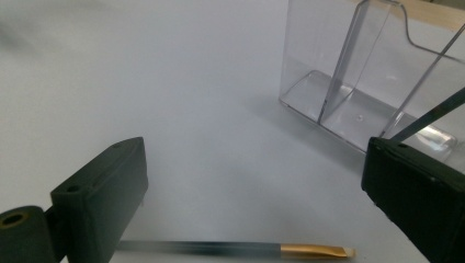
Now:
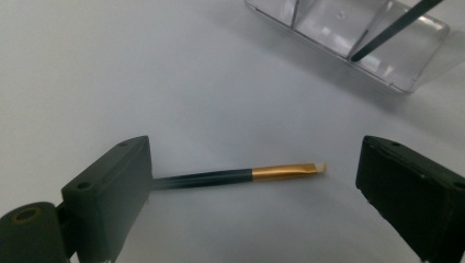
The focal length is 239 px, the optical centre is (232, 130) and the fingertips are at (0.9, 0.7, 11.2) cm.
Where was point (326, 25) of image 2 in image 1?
[347, 125]
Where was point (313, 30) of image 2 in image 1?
[336, 127]
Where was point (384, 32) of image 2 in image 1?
[400, 133]
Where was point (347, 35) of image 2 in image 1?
[365, 134]
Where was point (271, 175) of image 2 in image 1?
[300, 253]
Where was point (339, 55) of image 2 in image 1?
[360, 149]
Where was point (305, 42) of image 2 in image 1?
[330, 136]
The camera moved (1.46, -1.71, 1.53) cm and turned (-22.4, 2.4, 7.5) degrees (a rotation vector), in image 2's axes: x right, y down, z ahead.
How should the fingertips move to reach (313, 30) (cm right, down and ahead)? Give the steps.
In image 1: (336, 127)
Lens distortion: small
Corrected for the turn = (336, 127) rotated by (22.4, -2.4, -7.5) degrees = (326, 14)
Disparity in y = 14 - 30 = -16 px
Pixels from centre = 14 - 130 = -116 px
Depth = (focal length · move down - pixels from centre · move ahead) / disparity = (239 · (-1.71) - (-116) · 1.53) / (-16) = (-408.69 - (-177.48)) / (-16) = -231.21 / (-16) = 14.5 cm
Right of the camera ≈ 5.0 cm
Down from the camera ≈ -6.2 cm
From the fingertips = (right, down, depth) - fingertips = (5.0, -6.2, 14.5) - (0.9, 0.7, 11.2) = (4.1, -6.9, 3.3) cm
Would closing now pinch that exact spot? no
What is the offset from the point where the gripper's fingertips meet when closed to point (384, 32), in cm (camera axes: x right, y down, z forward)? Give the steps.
In image 1: (400, 133)
Lens distortion: small
Corrected for the turn = (400, 133) rotated by (22.4, -2.4, -7.5) degrees = (393, 13)
Disparity in y = 13 - 32 = -19 px
Pixels from centre = 13 - 130 = -117 px
Depth = (focal length · move down - pixels from centre · move ahead) / disparity = (239 · (-1.71) - (-117) · 1.53) / (-19) = (-408.69 - (-179.01)) / (-19) = -229.68 / (-19) = 12.1 cm
Right of the camera = (x - centre x) · depth / focal length = (384 - 232) · 12.1 / 239 = 7.7 cm
Down from the camera = (y - centre y) · depth / focal length = (32 - 130) · 12.1 / 239 = -5.0 cm
From the fingertips = (right, down, depth) - fingertips = (7.7, -5.0, 12.1) - (0.9, 0.7, 11.2) = (6.8, -5.7, 0.9) cm
Would closing now pinch that exact spot? no
